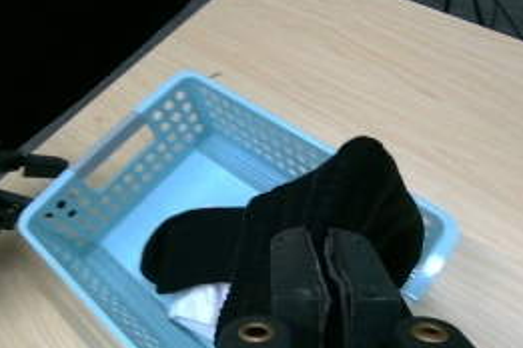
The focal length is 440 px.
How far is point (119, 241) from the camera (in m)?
0.433
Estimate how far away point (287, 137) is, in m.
0.364
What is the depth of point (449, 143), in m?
0.420
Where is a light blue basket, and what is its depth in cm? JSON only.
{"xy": [223, 151], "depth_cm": 45.8}
